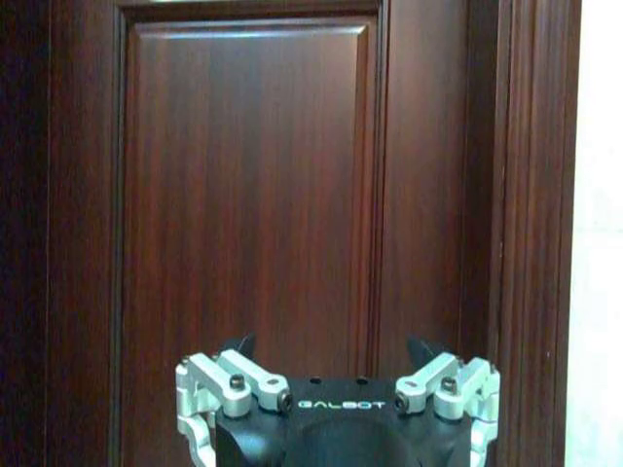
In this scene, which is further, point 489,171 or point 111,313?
point 111,313

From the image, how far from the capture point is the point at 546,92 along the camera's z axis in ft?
1.12

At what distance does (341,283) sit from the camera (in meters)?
0.48

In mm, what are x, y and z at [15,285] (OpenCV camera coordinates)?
(-447, 52, 464)

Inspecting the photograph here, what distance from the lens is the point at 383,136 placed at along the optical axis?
471 millimetres

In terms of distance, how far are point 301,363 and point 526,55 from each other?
1.359ft

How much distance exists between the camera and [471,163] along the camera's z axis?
0.43 meters

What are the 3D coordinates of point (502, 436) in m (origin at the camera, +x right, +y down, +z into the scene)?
(0.202, 0.162, 0.345)

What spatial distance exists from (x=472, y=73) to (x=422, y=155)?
4.08 inches

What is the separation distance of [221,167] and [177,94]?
0.376 feet

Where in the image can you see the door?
[253,195]

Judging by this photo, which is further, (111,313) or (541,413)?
(111,313)

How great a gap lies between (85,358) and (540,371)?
64.7cm

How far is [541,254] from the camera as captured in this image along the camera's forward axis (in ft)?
1.13

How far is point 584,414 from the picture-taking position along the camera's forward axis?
351mm

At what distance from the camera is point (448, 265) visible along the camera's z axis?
1.497 feet

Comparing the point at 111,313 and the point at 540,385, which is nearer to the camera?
the point at 540,385

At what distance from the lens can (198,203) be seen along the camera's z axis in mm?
498
